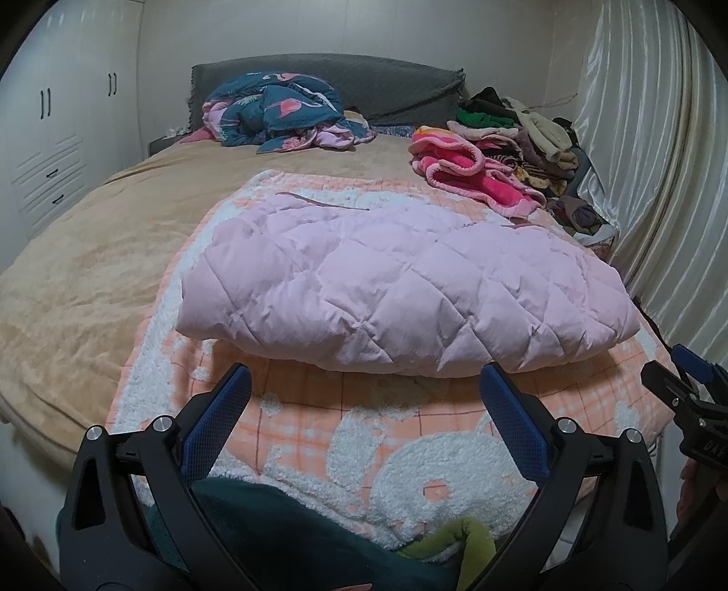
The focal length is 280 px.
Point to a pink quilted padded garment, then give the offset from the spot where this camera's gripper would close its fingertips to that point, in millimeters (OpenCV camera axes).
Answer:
(401, 291), offset (32, -34, 110)

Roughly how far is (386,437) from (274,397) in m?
0.117

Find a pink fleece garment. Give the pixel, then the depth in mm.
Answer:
(468, 172), 814 mm

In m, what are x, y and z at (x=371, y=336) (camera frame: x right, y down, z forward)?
(0.006, 0.039, 0.230)

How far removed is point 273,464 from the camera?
0.684 ft

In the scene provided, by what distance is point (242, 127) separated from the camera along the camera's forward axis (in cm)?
124.9

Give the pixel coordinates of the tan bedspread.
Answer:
(91,254)

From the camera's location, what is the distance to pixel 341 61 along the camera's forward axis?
1.604m

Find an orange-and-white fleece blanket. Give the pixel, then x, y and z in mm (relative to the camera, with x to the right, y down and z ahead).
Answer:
(409, 431), at (45, 139, 248)

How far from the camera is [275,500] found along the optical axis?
0.163 m

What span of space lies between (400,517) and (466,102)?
2285 mm

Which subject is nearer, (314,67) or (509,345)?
(509,345)

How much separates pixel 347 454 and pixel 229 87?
191.3 cm

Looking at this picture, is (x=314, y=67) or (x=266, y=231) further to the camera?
(x=314, y=67)

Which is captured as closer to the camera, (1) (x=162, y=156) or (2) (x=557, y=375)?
(2) (x=557, y=375)

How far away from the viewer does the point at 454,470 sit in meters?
0.222

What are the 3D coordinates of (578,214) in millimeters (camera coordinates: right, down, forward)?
(1322, -463, 1316)

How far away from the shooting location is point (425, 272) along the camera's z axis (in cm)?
25.8

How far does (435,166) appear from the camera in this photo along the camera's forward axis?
2.779 ft

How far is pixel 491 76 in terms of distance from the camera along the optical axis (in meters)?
1.698

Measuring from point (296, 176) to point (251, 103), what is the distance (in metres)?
0.873
